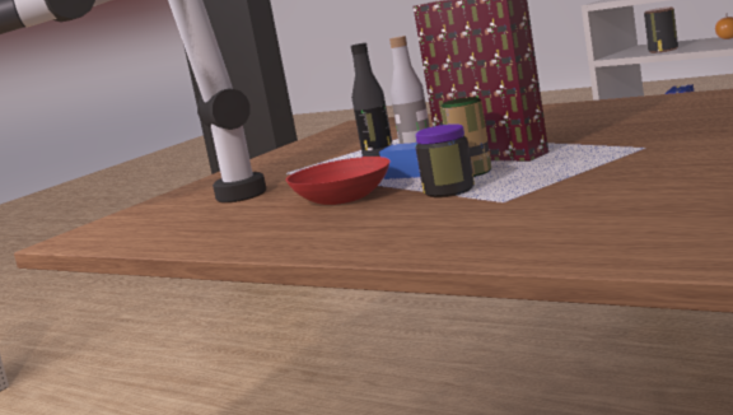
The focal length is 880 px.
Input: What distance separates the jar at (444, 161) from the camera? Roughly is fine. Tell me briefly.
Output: 1.3 metres.
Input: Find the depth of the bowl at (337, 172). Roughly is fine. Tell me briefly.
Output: 1.5 metres from the camera.
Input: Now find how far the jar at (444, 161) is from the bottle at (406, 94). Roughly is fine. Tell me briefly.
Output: Estimated: 0.3 metres.
